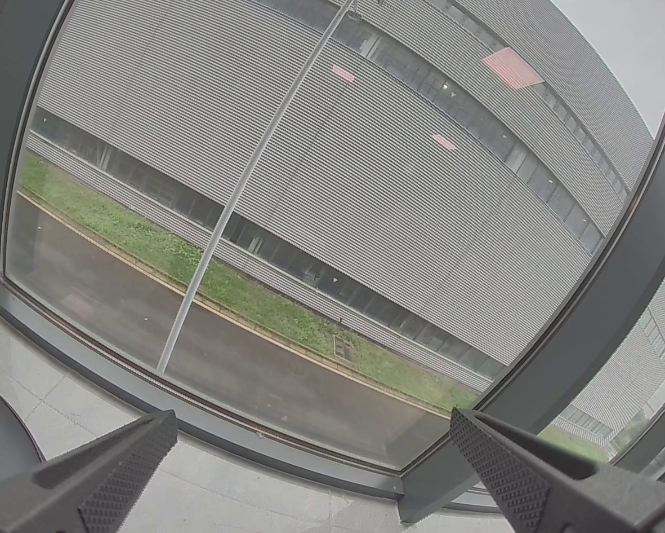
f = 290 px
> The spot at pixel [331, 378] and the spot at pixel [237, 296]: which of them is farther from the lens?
The spot at pixel [331, 378]
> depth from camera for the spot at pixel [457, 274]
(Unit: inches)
23.9 inches
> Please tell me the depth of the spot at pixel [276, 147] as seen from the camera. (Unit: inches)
19.8 inches
